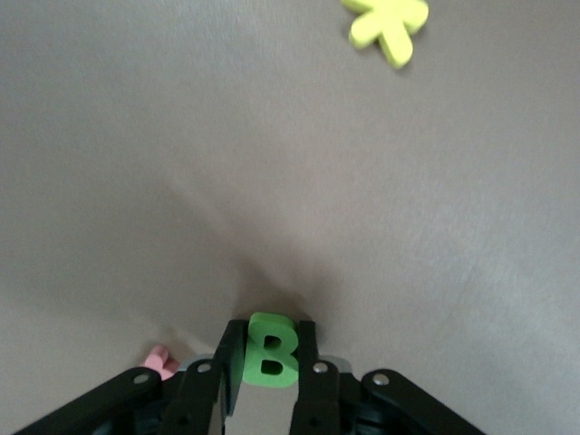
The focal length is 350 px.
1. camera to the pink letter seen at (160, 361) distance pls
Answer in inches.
That's 6.1 in.
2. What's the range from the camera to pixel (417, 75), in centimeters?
About 13.7 cm from the camera.
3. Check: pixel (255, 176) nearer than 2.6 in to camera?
No.
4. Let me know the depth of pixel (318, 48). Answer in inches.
It's 5.4 in away.
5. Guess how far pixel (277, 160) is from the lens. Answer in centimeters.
Looks like 14.4 cm.
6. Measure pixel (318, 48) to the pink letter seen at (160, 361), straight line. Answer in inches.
Best guess: 5.8 in.
